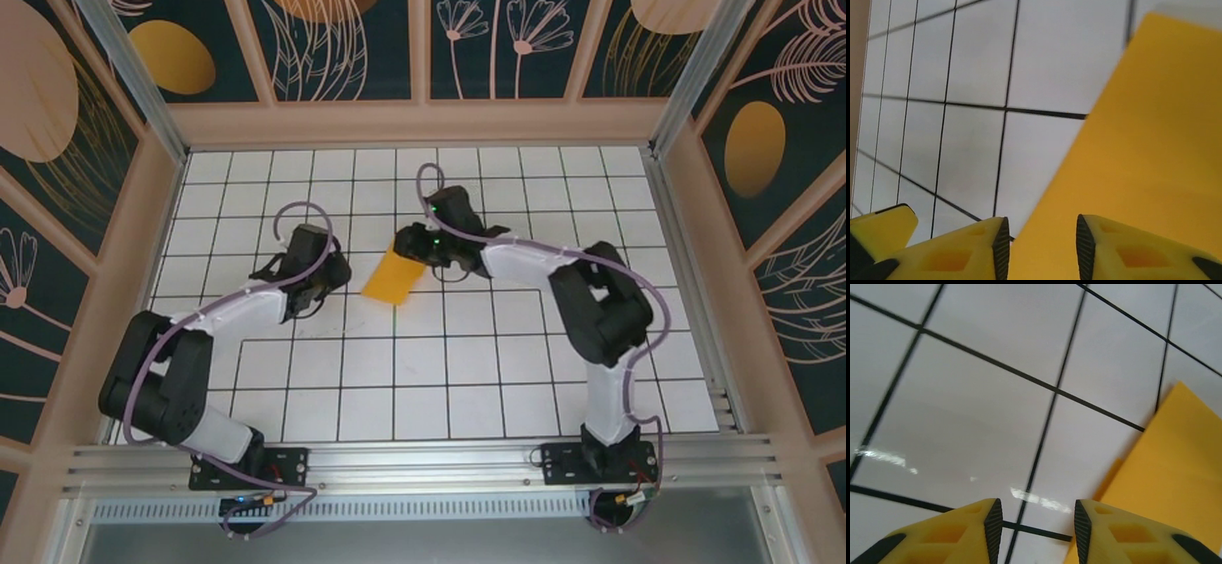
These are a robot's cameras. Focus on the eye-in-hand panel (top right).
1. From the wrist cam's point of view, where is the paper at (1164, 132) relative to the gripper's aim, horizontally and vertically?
right by 6.3 cm, up by 0.6 cm
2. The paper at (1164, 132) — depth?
14.3 cm
